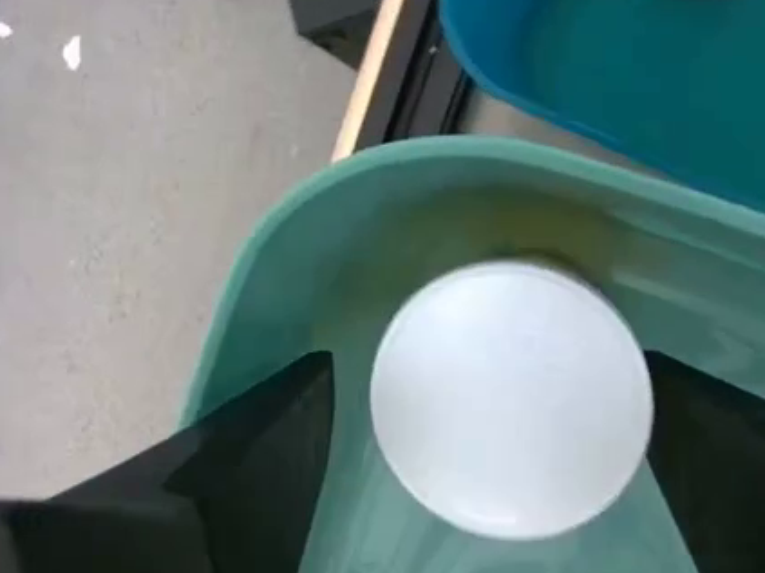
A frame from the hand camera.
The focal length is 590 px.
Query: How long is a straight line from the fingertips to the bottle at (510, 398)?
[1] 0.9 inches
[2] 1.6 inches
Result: 1
